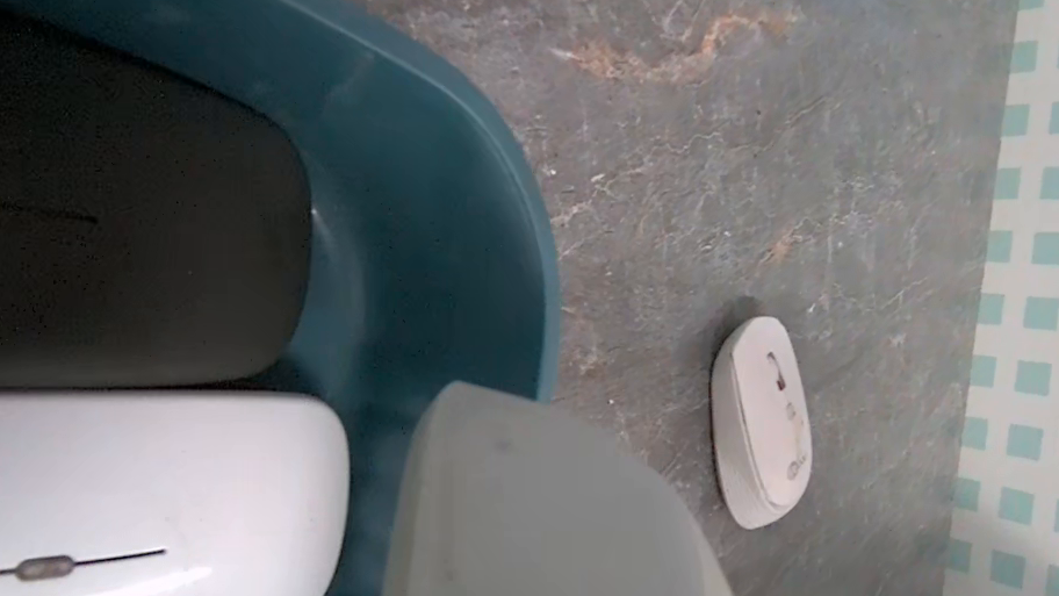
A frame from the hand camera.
### To put the white mouse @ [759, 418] dead centre, is aiming the camera a bit more to the right the correct fix? Answer in JSON.
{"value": "yes"}

### To tow the white mouse toward the nearer side edge of the picture, do you pull it left? Answer in JSON.
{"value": "no"}

